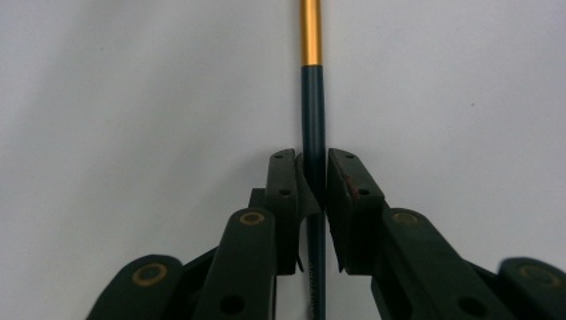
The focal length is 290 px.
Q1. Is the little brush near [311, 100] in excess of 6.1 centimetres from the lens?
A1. Yes.

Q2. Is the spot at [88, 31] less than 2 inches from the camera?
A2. No.

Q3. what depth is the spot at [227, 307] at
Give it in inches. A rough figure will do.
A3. 2 inches.

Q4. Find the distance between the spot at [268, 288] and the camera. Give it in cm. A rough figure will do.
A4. 5 centimetres.

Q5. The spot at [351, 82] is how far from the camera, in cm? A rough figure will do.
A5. 10 centimetres.

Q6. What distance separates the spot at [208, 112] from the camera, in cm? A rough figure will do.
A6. 10 centimetres.

